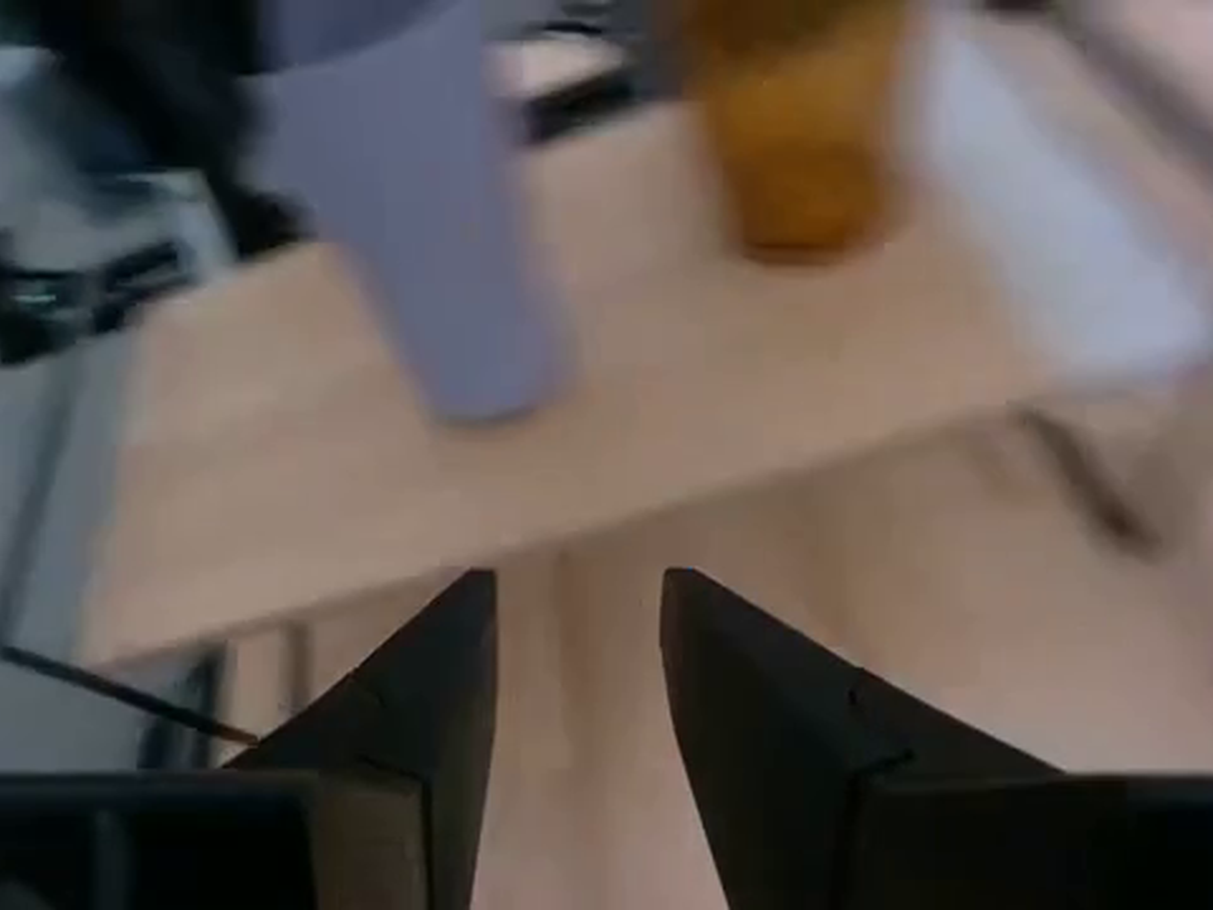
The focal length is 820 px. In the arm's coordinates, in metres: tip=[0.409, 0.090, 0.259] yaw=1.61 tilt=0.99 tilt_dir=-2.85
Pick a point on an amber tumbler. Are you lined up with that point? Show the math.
Amber tumbler: pixel (792, 61)
Spot straight below the gripper: (727, 790)
Offset right in the picture ≈ 0.053 m
Offset up in the picture ≈ 0.172 m
Picture right, in the arm's axes = (cos(yaw), sin(yaw)) = (cos(1.61), sin(1.61)) = (-0.039, 0.999)
Picture up, in the arm's axes = (-sin(yaw), cos(yaw)) = (-0.999, -0.039)
Move = offset right · picture right + offset up · picture up = 0.053 · (-0.039, 0.999) + 0.172 · (-0.999, -0.039) = (-0.174, 0.046) m
New position = tip + move = (0.409, 0.090) + (-0.174, 0.046) = (0.235, 0.136) m
Distance to move = √((-0.174)² + 0.046²) = 0.180 m
Lined up (within 0.02 m)? 0.180 ≥ 0.02, so no
